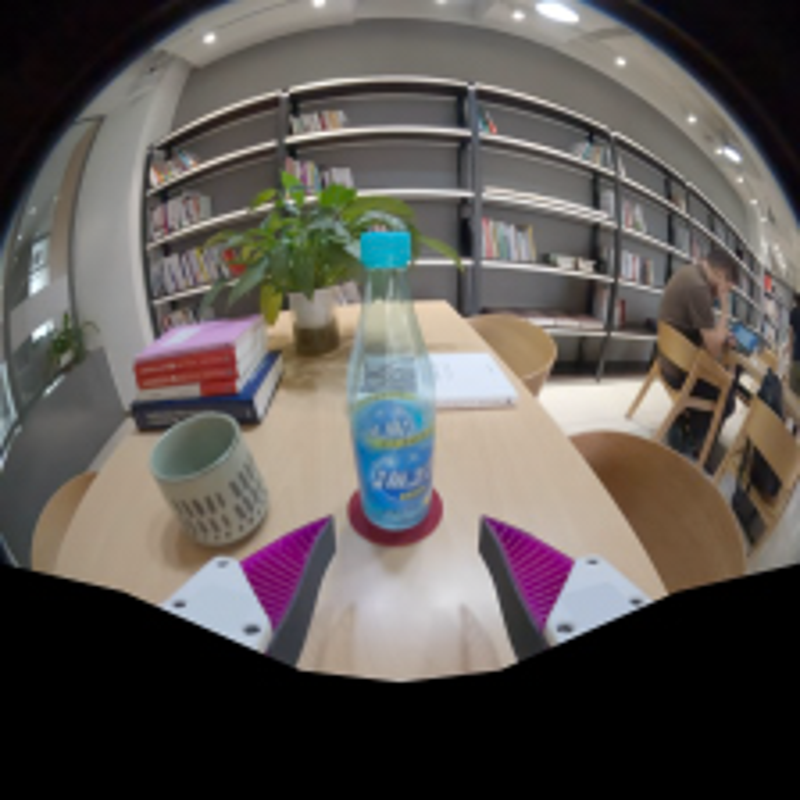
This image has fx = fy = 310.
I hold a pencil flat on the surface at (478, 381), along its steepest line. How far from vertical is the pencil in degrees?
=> 89 degrees
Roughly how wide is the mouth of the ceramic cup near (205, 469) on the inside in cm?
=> 8.9 cm
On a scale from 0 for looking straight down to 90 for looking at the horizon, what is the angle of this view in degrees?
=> 60 degrees
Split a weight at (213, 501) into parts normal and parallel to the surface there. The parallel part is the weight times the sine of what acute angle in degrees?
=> 87 degrees
